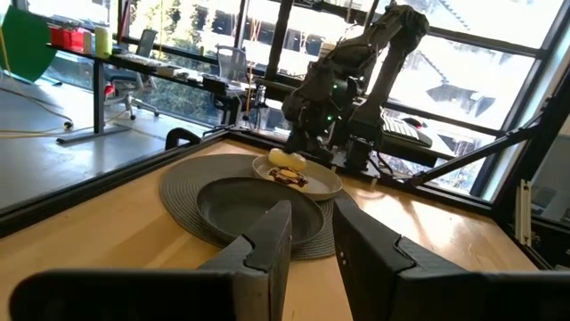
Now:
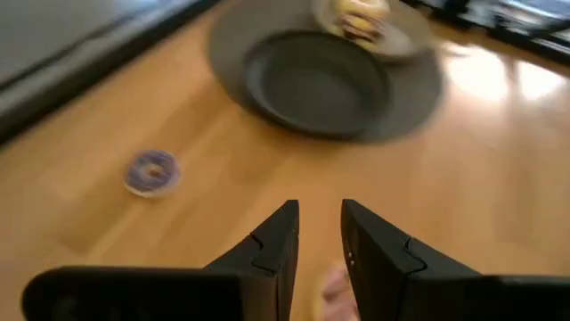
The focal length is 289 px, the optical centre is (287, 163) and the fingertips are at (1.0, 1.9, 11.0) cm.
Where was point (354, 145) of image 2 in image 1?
[298, 261]
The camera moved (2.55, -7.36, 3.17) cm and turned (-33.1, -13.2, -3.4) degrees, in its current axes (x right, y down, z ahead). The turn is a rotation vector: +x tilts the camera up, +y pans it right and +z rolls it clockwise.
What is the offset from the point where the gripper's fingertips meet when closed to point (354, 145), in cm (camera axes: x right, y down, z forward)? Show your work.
In image 1: (298, 261)
Lens distortion: small
Without the rotation = (298, 261) rotated by (33.1, 13.2, 3.4) degrees = (366, 91)
Shift in y = 91 - 145 = -54 px
Pixels from centre = 91 - 163 = -72 px
Depth = (focal length * move down - pixels from centre * move ahead) / shift = (289 * (-7.36) - (-72) * 3.17) / (-54) = (-2127.04 - (-228.24)) / (-54) = -1898.8 / (-54) = 35.2 cm
Right of the camera = (x - centre x) * depth / focal length = (354 - 287) * 35.2 / 289 = 8.2 cm
Down from the camera = (y - centre y) * depth / focal length = (145 - 163) * 35.2 / 289 = -2.2 cm
From the fingertips = (right, down, depth) - fingertips = (8.2, -2.2, 35.2) - (1.0, 1.9, 11.0) = (7.2, -4.1, 24.2) cm
Would the fingertips close on that exact spot? no
